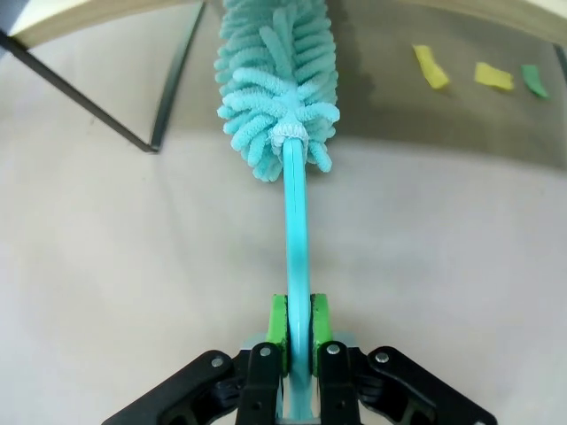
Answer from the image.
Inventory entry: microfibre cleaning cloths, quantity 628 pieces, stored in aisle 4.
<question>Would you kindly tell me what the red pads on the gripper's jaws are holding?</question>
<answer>The pads on the jaws are actually green, and they are holding a light blue handle.</answer>
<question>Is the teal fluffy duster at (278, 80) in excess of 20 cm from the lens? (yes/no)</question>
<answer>no</answer>
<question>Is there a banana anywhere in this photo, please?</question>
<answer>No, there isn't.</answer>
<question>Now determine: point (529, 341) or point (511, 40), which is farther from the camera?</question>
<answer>point (511, 40)</answer>
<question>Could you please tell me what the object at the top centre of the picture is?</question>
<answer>It is the fluffy head of a light blue duster.</answer>
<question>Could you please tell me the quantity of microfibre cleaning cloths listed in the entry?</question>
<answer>628 pieces</answer>
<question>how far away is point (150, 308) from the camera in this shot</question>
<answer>23.1 cm</answer>
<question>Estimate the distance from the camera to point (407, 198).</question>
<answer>21.7 cm</answer>
